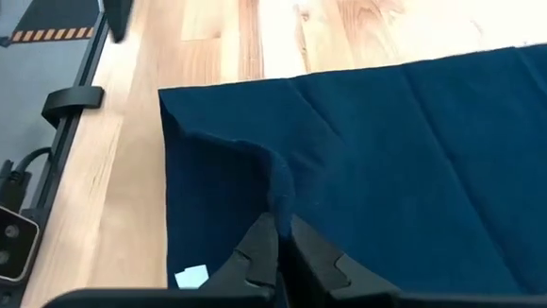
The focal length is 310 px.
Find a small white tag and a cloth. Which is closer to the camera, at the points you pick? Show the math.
Small white tag: at (190, 279), depth ≈ 20.7 cm
Cloth: at (396, 151), depth ≈ 24.0 cm
Comparison: 20.7 < 24.0
Closer: small white tag
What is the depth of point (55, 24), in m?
1.699
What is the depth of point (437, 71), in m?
0.279
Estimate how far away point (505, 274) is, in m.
0.191
